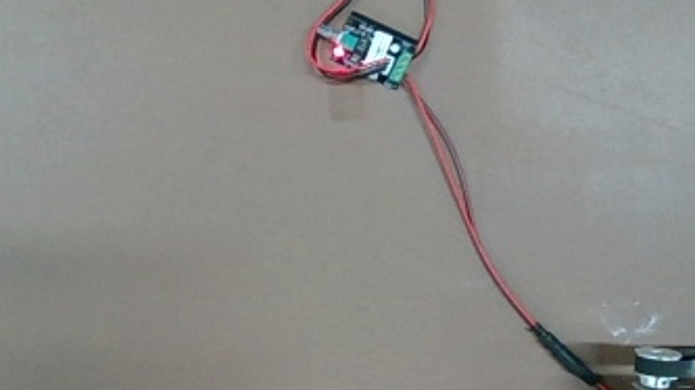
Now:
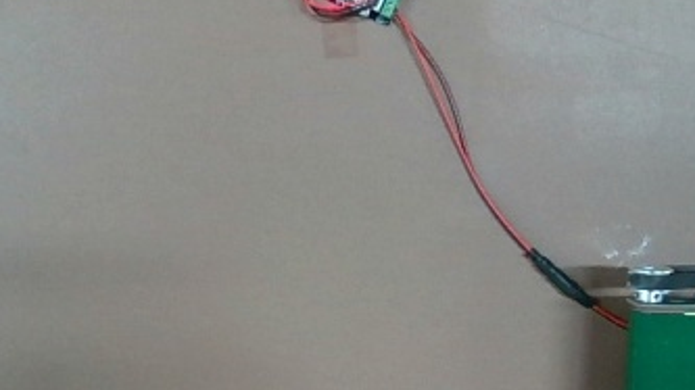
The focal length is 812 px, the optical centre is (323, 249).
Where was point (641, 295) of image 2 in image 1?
[648, 380]
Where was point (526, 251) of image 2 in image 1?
[531, 325]
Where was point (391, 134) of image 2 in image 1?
[395, 200]
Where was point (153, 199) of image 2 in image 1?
[149, 256]
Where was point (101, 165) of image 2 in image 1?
[97, 220]
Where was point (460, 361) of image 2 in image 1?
out of view
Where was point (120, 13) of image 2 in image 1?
[122, 67]
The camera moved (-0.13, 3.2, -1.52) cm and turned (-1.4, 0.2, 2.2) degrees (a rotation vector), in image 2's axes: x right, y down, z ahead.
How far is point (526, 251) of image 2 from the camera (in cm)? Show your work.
In image 1: (531, 325)
Lens distortion: small
Corrected for the turn = (531, 325) rotated by (1.4, -0.2, -2.2) degrees = (530, 297)
Parallax in y = 297 - 251 = 46 px
Pixels from centre = 297 - 249 = 48 px
Depth = (focal length · move down - pixels from centre · move ahead) / parallax = (812 · 3.2 - 48 · (-1.52)) / 46 = (2598.4 - (-72.96)) / 46 = 2671.36 / 46 = 58.1 cm
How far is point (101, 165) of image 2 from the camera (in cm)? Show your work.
In image 1: (97, 220)
Lens distortion: small
Corrected for the turn = (97, 220) rotated by (1.4, -0.2, -2.2) degrees = (92, 209)
Parallax in y = 209 - 165 = 44 px
Pixels from centre = 209 - 249 = -40 px
Depth = (focal length · move down - pixels from centre · move ahead) / parallax = (812 · 3.2 - (-40) · (-1.52)) / 44 = (2598.4 - 60.8) / 44 = 2537.6 / 44 = 57.7 cm
